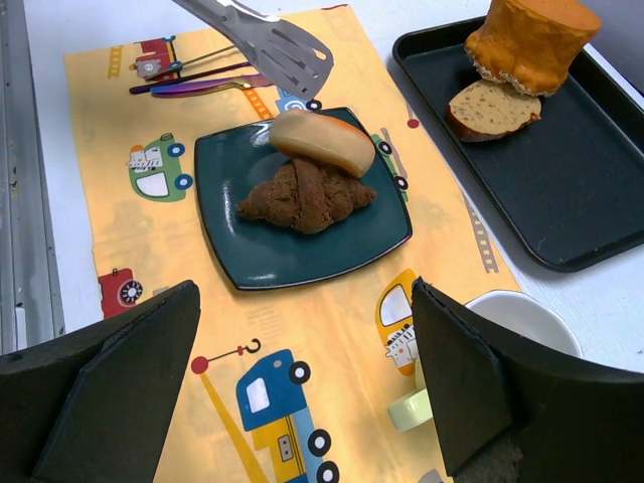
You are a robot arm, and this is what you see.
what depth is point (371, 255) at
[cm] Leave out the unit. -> 35.3
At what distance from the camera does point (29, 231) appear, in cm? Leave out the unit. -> 37.2
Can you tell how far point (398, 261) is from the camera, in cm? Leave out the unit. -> 36.9
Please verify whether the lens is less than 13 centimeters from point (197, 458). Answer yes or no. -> No
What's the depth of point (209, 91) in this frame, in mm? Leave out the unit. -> 452
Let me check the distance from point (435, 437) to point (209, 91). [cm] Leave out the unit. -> 42.1
